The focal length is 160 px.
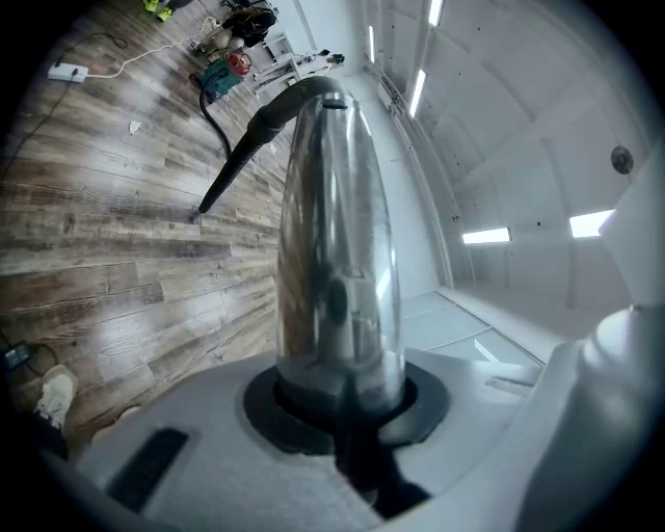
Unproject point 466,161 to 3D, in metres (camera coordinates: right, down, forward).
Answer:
(2.934, -2.317, 2.636)

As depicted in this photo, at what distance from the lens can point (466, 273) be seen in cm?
347.9

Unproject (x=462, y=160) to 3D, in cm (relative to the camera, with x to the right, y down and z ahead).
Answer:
(292.8, -239.4, 272.0)

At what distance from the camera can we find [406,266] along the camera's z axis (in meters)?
3.987

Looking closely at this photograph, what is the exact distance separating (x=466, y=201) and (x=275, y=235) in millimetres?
4395

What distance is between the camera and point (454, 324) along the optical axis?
2.075 metres

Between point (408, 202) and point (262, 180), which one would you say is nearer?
point (262, 180)

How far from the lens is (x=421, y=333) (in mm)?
2216

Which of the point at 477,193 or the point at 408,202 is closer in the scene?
the point at 477,193

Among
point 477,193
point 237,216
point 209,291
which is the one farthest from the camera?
point 477,193

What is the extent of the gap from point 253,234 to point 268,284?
44.8 centimetres

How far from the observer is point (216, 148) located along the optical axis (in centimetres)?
90.7

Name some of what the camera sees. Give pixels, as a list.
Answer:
- hose (213,125)
- chrome wand (337,260)
- vacuum cleaner (221,74)

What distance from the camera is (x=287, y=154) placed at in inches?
97.62

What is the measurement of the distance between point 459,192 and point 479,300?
2.761 meters

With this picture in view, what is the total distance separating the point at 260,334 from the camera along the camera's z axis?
102.9 cm

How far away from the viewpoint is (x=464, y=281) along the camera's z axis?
3.471 meters

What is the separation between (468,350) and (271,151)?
369.9cm
